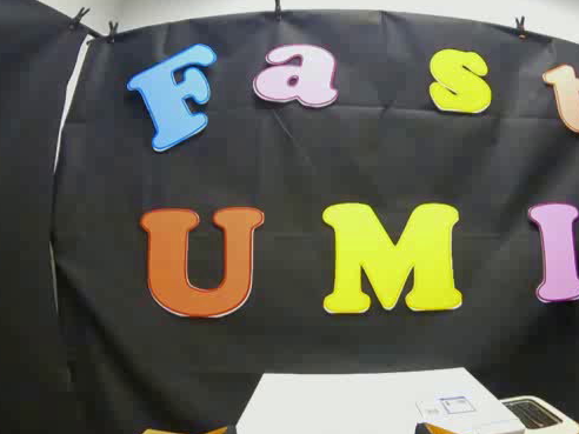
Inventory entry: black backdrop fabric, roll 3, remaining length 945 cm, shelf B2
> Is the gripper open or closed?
Open
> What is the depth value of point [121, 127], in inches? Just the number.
36.7
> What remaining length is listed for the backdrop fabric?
The remaining length listed is 945 cm.
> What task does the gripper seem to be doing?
No clear task is visible
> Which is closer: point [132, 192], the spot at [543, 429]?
spot at [543, 429]
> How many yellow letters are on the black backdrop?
There are two yellow letters.
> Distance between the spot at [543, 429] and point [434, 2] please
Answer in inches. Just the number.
51.9
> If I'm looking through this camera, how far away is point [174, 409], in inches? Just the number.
31.1
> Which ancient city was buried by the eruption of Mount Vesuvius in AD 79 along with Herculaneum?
Pompeii
